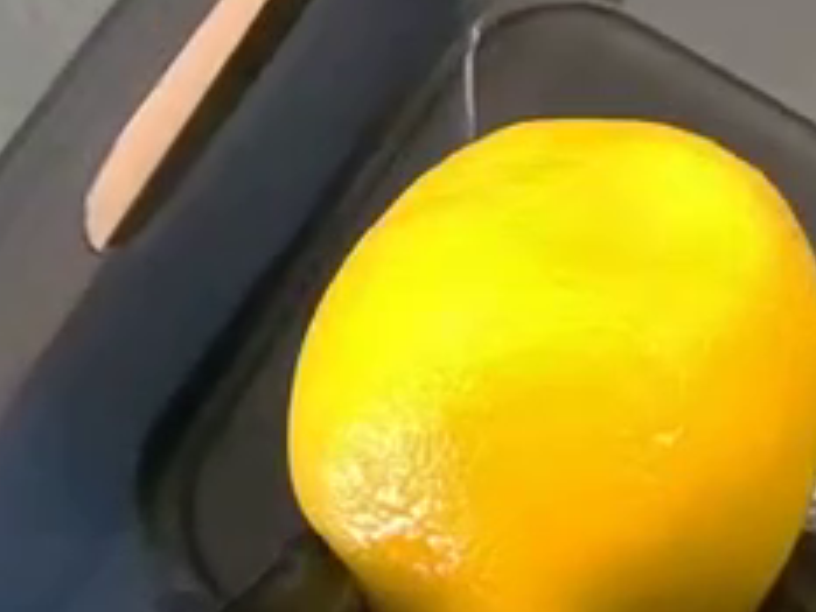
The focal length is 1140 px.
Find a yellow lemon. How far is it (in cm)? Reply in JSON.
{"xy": [565, 417], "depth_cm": 8.6}
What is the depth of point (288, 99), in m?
0.182
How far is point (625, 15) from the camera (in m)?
0.196
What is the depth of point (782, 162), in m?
0.191
